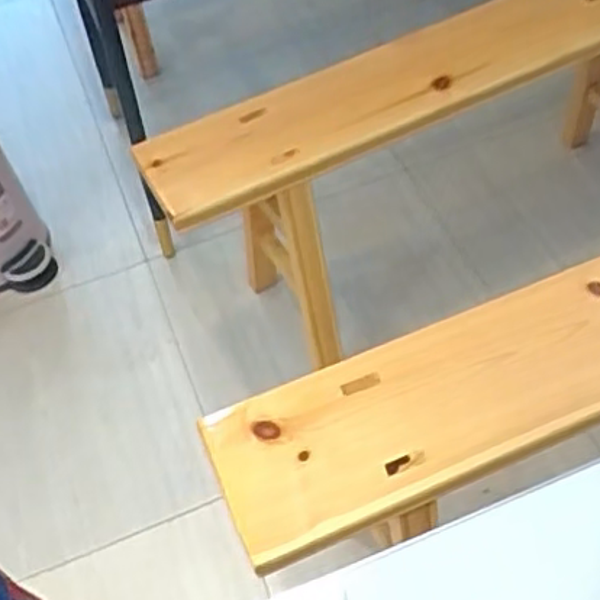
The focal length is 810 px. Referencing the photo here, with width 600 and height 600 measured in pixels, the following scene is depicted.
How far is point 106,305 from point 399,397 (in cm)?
82.1

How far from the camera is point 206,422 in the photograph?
2.926ft

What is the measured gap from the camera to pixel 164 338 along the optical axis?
1.544 m

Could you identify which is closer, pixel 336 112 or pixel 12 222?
pixel 336 112

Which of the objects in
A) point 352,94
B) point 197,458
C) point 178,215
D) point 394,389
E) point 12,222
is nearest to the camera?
point 394,389

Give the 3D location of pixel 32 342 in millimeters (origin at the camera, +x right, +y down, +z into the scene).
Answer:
(-485, 81, 1537)

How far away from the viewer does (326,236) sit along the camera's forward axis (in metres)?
1.584

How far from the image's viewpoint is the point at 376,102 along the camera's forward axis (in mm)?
1235

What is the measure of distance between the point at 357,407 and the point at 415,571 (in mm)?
416

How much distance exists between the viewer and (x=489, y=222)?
161.7cm

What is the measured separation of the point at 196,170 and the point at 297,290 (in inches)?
13.30

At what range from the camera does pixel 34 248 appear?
5.243ft

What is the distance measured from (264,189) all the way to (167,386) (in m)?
0.540

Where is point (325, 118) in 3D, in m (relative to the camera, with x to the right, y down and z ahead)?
(0.038, -0.256, 1.187)

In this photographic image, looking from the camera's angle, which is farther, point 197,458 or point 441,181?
point 441,181

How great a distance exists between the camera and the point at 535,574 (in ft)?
1.569

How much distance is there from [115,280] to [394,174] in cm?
58.7

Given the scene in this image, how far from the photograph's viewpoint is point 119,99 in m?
1.862

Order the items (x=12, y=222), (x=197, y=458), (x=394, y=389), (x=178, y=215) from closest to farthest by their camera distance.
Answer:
(x=394, y=389) < (x=178, y=215) < (x=197, y=458) < (x=12, y=222)

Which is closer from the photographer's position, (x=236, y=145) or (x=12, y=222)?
(x=236, y=145)

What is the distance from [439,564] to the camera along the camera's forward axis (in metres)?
0.486

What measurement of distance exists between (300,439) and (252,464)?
0.058 m

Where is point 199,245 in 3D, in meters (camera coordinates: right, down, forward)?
(-0.184, -0.099, 1.550)
